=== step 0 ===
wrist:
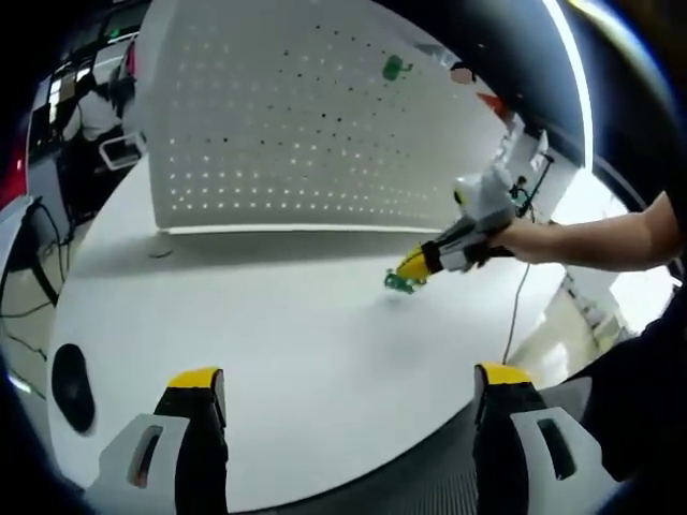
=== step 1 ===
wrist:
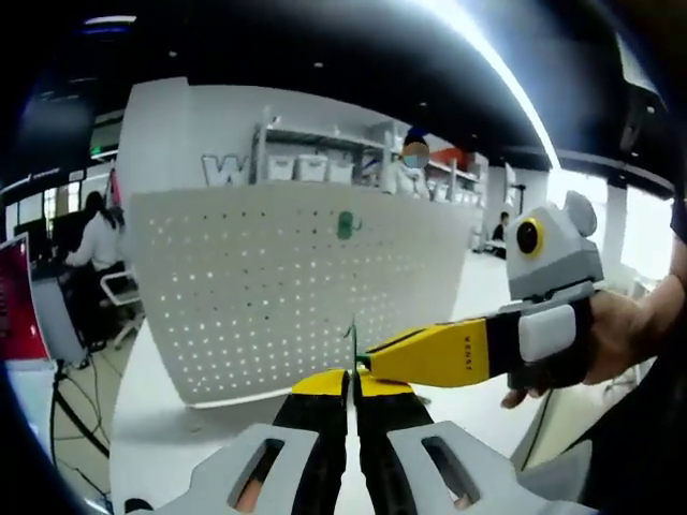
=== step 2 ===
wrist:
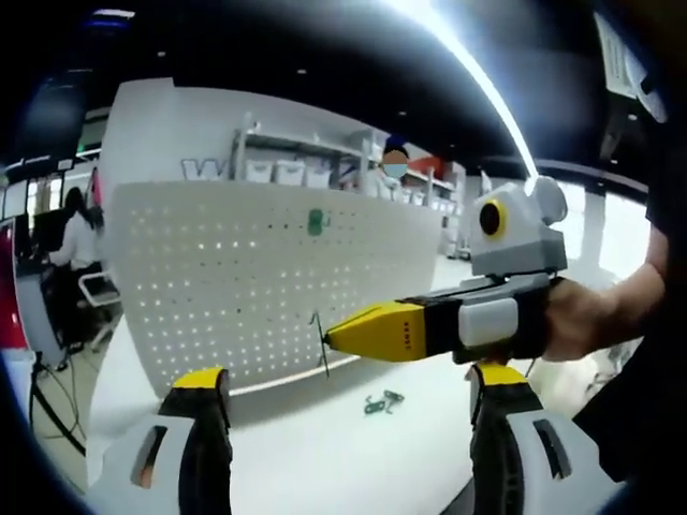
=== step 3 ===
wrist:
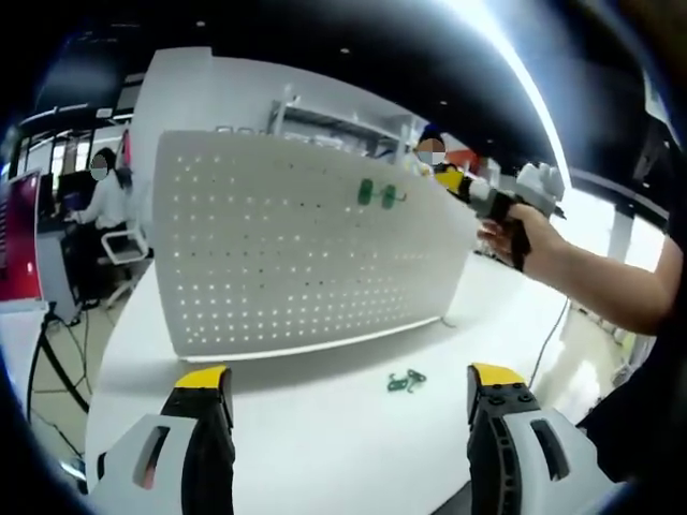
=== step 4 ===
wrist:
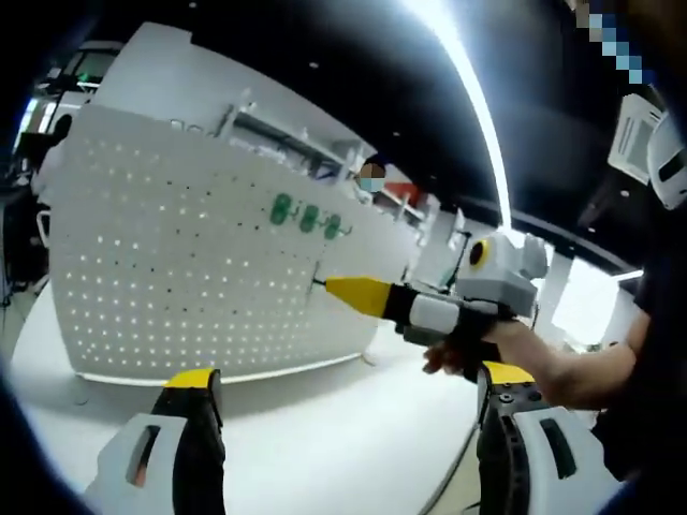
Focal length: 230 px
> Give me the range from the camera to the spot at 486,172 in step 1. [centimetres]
418.8 centimeters
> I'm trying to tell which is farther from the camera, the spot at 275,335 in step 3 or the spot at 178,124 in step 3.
the spot at 178,124 in step 3
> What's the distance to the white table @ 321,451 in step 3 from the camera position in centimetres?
23.3 centimeters
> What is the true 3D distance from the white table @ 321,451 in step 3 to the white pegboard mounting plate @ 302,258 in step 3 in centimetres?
29.5 centimeters
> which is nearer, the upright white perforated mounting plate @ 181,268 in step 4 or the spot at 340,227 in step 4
the upright white perforated mounting plate @ 181,268 in step 4
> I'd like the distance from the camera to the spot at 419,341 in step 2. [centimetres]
9.9 centimeters
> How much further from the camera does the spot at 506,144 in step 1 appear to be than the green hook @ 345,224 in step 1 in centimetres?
299.1 centimeters
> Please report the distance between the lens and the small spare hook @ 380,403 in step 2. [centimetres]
36.3 centimeters
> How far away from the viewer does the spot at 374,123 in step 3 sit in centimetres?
286.7 centimeters
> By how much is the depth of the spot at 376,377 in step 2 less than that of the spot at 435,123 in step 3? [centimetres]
280.1 centimeters
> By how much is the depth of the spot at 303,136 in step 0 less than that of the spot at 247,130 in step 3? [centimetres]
189.5 centimeters
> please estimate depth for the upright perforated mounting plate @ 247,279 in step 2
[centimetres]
32.1 centimeters
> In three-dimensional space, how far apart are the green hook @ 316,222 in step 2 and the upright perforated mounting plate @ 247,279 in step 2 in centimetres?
14.3 centimeters
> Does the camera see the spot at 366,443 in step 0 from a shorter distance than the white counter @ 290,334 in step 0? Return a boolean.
true
